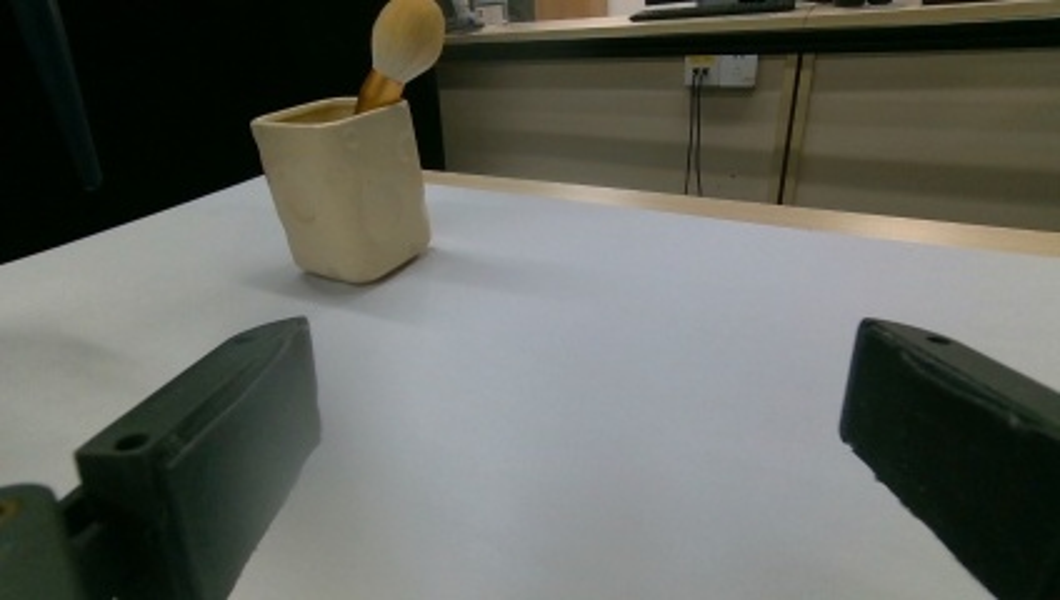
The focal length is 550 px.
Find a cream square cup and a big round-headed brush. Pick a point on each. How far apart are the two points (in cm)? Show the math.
Cream square cup: pixel (341, 156), depth ≈ 32.1 cm
Big round-headed brush: pixel (403, 43), depth ≈ 32.5 cm
Difference in the image plane ≈ 7.8 cm
Depth difference = 32.5 - 32.1 = 0.4 cm
Distance = sqrt(difference in the image plane^2 + depth difference^2) = sqrt(7.8^2 + 0.4^2) = 7.8 cm
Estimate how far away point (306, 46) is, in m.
1.043
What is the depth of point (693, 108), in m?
1.403
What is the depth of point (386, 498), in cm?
20.8
